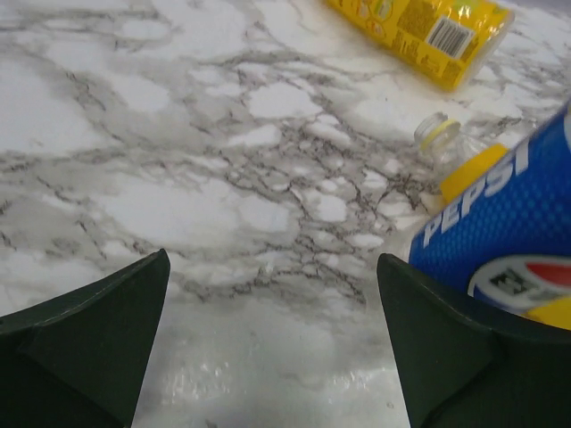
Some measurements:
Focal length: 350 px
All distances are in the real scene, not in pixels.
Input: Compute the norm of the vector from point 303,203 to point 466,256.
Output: approximately 0.112 m
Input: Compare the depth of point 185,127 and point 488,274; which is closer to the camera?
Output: point 488,274
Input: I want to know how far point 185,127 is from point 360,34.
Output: approximately 0.216 m
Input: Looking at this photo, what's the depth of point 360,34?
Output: approximately 0.346 m
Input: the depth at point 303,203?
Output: approximately 0.229 m
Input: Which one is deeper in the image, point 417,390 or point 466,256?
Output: point 466,256
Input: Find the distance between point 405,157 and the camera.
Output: approximately 0.272 m
